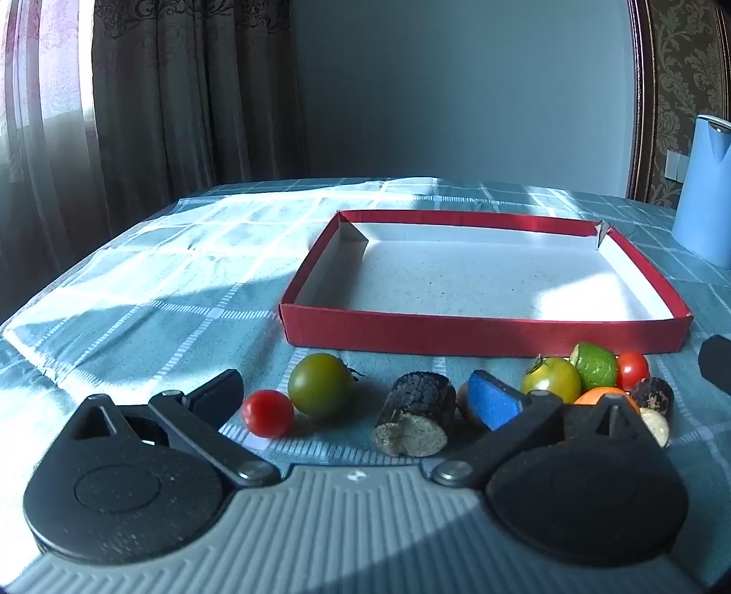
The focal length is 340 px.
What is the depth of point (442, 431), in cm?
13.6
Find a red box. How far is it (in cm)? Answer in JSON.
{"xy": [463, 283], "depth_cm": 28.6}
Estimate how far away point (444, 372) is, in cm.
20.2
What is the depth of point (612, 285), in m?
0.268
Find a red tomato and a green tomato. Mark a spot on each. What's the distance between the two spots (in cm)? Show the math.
Red tomato: at (267, 411), depth ≈ 15.8 cm
Green tomato: at (320, 382), depth ≈ 16.7 cm
Offset in the image plane ≈ 2.9 cm
Depth offset = 16.7 - 15.8 = 0.9 cm
Straight-line distance = sqrt(offset in the image plane^2 + depth offset^2) = sqrt(2.9^2 + 0.9^2) = 3.0 cm
